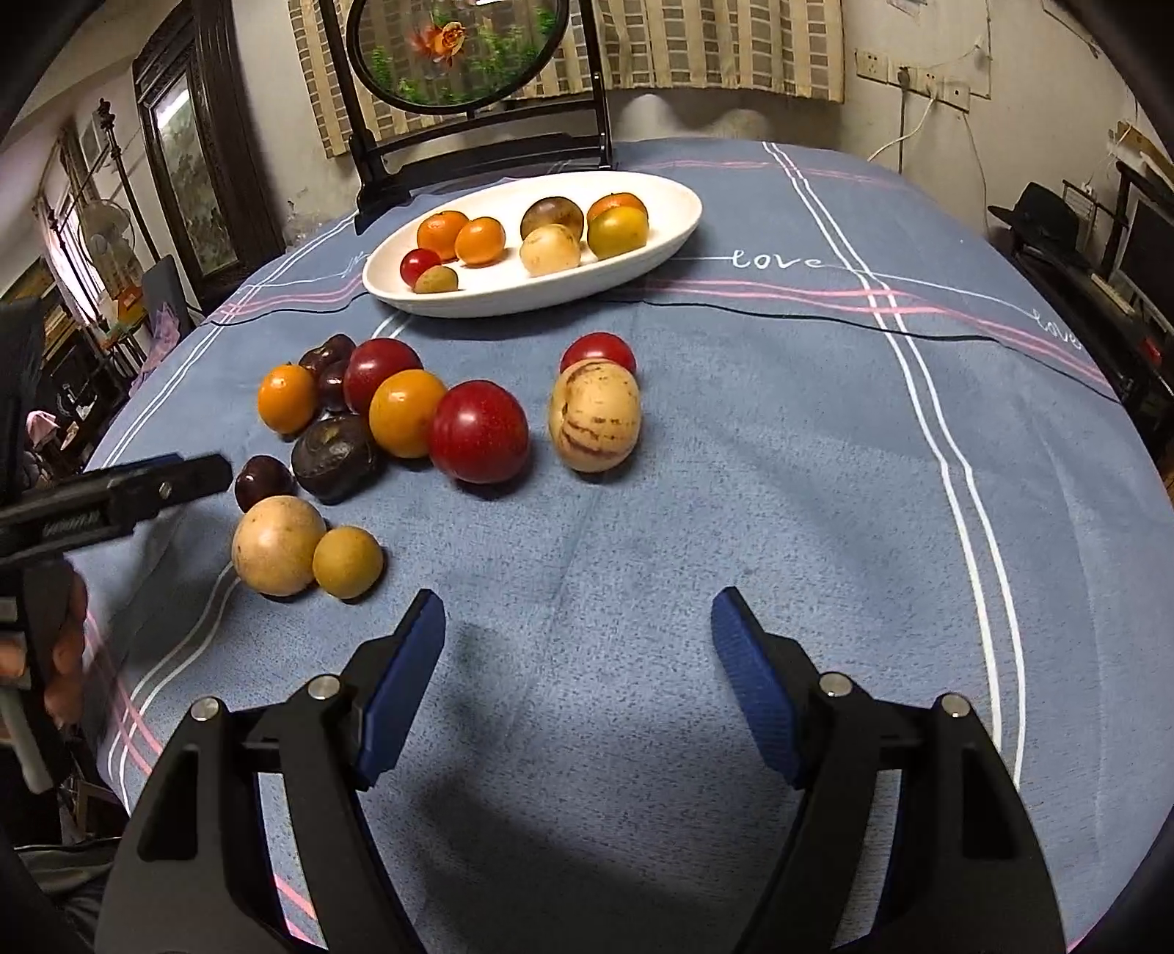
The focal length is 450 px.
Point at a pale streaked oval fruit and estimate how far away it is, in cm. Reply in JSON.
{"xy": [594, 417], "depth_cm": 14.8}
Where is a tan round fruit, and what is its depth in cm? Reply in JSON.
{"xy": [278, 544], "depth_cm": 13.9}
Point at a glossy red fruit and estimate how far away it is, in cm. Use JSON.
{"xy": [479, 432], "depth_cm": 15.0}
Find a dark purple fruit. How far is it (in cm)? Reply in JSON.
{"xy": [333, 456], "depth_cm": 17.1}
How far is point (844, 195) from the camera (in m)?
0.336
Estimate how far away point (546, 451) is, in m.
0.181
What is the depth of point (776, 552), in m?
0.136
